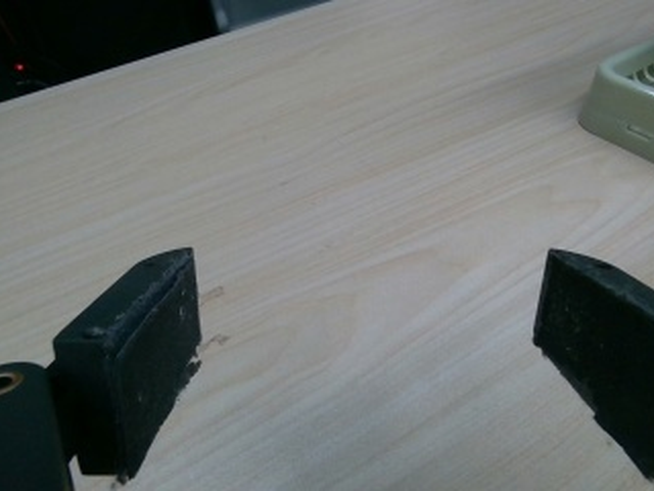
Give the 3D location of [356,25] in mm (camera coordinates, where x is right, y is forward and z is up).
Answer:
(28, 410, 204)

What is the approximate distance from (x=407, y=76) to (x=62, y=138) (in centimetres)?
26.5

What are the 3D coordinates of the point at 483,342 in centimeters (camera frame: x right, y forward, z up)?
(6.3, 17.8, -3.9)

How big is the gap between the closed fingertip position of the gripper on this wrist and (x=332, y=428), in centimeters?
7.8

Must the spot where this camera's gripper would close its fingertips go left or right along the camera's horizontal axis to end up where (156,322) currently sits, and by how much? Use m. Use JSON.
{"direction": "left", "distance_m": 0.039}

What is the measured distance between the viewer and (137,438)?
71 mm

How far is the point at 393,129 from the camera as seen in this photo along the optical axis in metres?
0.287

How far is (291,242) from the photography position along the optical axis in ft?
0.754

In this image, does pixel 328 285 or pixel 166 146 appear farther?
pixel 166 146

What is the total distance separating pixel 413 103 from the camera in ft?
1.000

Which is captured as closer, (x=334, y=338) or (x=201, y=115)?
(x=334, y=338)

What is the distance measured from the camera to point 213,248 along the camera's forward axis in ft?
0.768

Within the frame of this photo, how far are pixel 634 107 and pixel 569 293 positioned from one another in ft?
0.662

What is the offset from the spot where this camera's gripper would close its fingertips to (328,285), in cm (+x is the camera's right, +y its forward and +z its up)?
(-1.0, 9.4, -1.1)

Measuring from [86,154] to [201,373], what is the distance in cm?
21.2

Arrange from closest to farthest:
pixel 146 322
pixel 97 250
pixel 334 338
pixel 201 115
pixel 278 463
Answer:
pixel 146 322 → pixel 278 463 → pixel 334 338 → pixel 97 250 → pixel 201 115

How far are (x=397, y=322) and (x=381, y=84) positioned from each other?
0.674 ft

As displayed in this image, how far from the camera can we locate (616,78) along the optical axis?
0.237 meters

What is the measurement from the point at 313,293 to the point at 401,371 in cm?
5.5

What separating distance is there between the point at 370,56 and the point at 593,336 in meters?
0.329

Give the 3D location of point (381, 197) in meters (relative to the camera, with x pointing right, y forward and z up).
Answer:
(0.030, 0.245, 0.026)

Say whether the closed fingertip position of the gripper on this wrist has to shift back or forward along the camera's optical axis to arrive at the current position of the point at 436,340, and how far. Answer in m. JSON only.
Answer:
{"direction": "forward", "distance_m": 0.068}

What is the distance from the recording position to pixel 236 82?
14.23 inches

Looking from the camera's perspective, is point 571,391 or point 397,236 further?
point 397,236

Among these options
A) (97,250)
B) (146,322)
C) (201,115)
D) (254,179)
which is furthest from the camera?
(201,115)

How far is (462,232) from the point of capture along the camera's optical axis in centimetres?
21.9

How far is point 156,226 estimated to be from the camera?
0.827 ft
